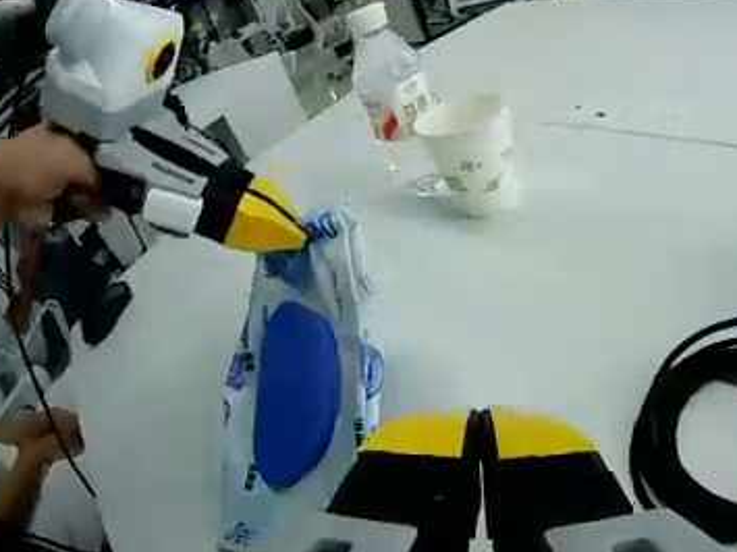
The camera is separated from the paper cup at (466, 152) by 30.7 centimeters.
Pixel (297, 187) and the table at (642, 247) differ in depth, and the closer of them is the table at (642, 247).
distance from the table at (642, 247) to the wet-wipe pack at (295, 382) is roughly 23.7 centimeters
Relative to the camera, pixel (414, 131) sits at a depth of 35.0 centimeters.
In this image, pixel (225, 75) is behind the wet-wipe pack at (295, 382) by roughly 178.5 centimeters.
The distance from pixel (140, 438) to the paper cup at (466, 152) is 36.5 centimeters.
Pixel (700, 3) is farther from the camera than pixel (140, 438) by 19.8 centimeters.
